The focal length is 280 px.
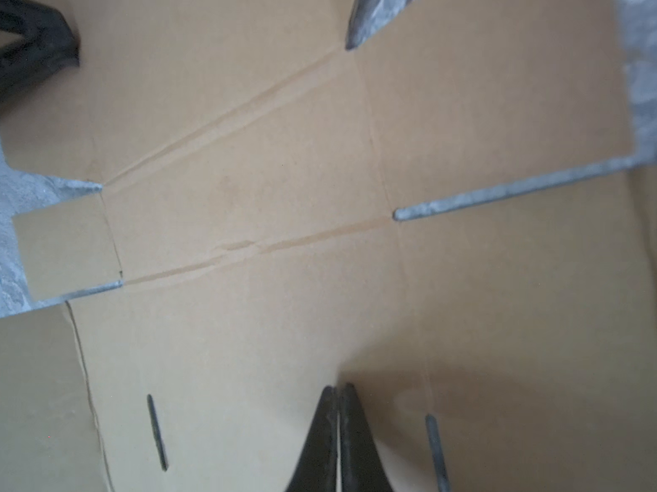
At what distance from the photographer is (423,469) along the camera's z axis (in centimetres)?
8.9

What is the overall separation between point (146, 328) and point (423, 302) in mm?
141

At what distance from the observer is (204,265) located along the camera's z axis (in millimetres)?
124

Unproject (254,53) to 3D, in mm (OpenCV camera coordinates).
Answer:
(-26, -64, 99)

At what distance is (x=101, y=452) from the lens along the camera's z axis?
0.626 feet

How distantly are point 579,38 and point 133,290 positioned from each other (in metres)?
0.193

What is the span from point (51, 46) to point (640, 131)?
22.0cm

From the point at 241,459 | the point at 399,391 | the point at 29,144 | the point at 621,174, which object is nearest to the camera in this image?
the point at 621,174

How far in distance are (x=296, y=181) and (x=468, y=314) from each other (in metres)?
0.066

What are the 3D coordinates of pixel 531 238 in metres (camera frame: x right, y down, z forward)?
(0.051, -0.002, 0.069)

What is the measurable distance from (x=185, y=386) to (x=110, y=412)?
0.267 ft

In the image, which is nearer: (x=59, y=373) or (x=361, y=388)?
(x=361, y=388)

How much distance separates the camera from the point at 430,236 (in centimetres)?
8.0

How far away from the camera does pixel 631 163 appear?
0.059 metres

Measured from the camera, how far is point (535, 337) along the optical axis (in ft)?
0.233

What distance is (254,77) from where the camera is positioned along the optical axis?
100mm

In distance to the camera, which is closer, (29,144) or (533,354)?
(533,354)

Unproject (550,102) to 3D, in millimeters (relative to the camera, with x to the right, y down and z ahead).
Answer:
(52, -32, 63)

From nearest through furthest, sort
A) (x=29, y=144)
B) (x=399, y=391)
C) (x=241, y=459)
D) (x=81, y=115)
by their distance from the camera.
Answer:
(x=399, y=391)
(x=241, y=459)
(x=81, y=115)
(x=29, y=144)

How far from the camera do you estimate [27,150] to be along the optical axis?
7.27 inches

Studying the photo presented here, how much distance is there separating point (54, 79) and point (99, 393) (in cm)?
17.5

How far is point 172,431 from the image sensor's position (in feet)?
0.494

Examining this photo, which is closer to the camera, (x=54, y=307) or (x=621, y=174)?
(x=621, y=174)
